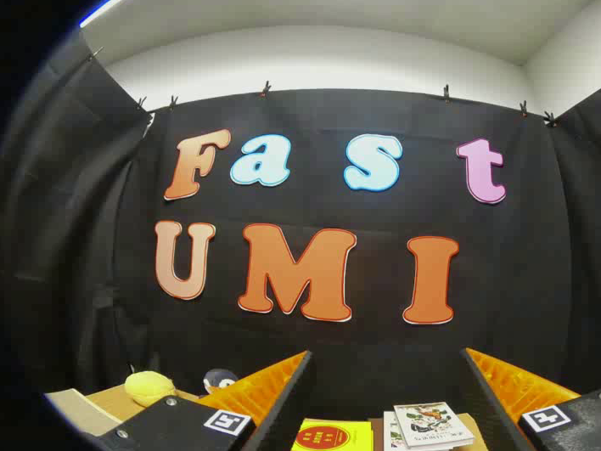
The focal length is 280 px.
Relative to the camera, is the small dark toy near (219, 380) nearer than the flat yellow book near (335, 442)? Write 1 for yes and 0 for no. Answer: 0
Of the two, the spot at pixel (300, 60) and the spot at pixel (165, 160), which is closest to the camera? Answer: The spot at pixel (165, 160)
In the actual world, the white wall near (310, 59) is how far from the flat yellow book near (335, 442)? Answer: 197.5cm
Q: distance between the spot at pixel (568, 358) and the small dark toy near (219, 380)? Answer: 113.4cm
